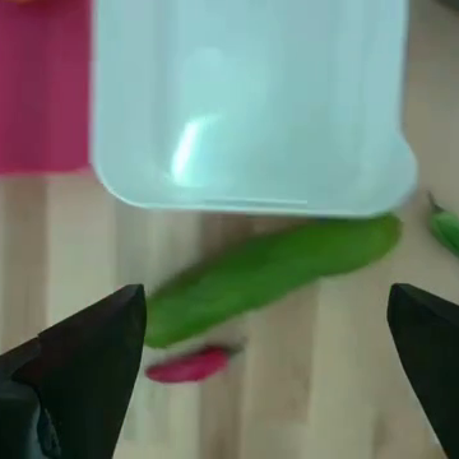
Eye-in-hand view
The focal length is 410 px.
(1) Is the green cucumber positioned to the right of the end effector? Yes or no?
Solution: yes
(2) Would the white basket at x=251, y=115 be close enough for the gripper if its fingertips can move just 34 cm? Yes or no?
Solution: yes
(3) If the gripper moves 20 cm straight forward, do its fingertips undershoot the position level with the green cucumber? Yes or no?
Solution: no
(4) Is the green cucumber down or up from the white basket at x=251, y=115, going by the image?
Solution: down
